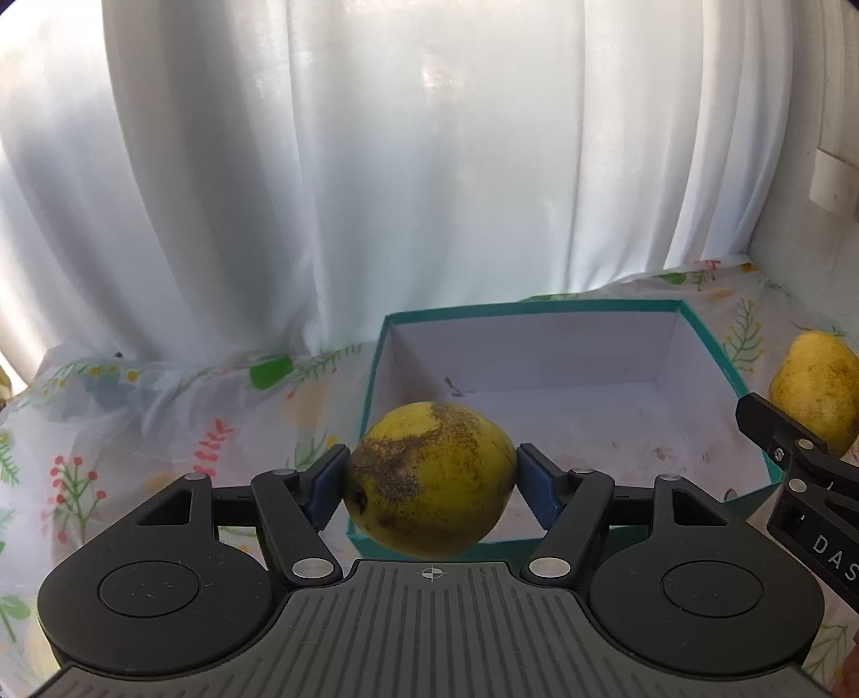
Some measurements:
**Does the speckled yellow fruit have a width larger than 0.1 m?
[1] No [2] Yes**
1

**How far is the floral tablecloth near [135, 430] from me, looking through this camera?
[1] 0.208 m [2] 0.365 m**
2

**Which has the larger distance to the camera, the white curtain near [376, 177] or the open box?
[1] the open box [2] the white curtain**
2

